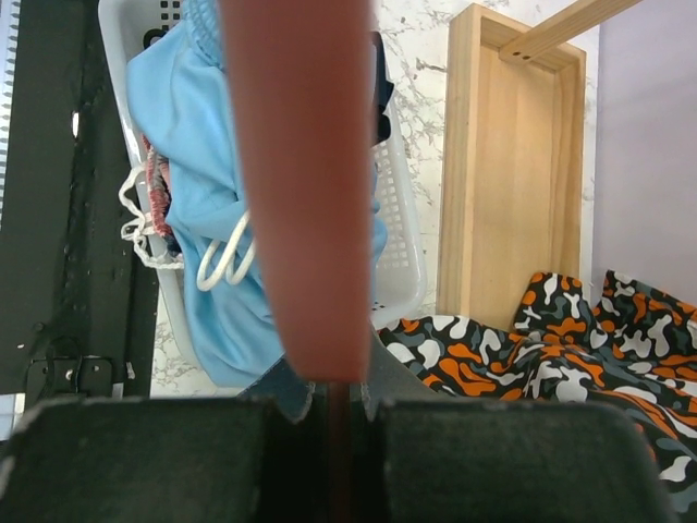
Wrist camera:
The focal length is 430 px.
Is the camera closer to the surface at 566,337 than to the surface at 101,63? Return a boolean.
false
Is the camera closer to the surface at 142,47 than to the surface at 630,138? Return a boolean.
true
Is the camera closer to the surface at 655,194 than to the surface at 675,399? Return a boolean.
false
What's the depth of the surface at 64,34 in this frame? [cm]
41.4 cm
